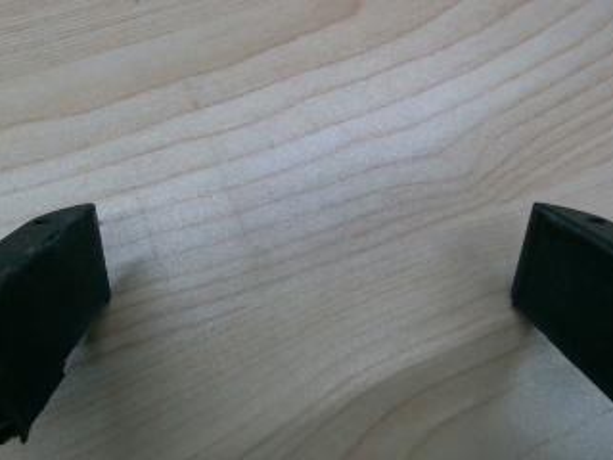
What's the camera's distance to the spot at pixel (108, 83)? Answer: Around 5 in.
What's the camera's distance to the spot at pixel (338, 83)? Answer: Around 5 in.
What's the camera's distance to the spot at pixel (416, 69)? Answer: Around 5 in.
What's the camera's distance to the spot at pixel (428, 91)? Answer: Around 5 in.
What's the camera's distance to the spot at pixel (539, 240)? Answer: Around 3 in.
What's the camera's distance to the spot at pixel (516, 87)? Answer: Around 5 in.
